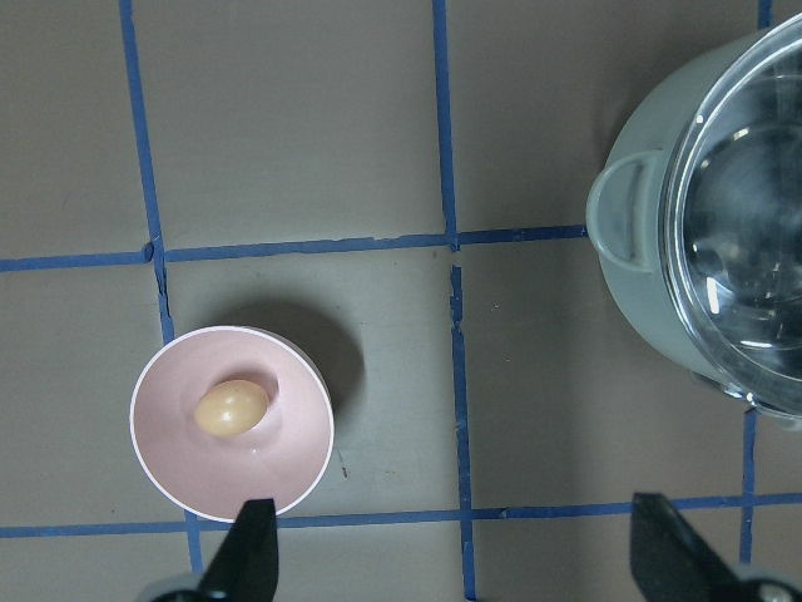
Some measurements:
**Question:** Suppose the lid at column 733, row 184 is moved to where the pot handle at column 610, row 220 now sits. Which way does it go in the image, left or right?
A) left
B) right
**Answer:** A) left

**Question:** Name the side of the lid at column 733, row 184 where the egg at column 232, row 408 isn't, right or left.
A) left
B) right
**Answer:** B) right

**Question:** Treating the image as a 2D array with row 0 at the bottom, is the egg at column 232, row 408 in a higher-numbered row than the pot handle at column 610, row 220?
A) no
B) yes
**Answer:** A) no

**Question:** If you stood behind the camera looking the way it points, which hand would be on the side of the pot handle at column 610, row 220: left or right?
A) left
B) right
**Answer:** B) right

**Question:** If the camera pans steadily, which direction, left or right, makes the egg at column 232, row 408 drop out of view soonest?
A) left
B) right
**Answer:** B) right

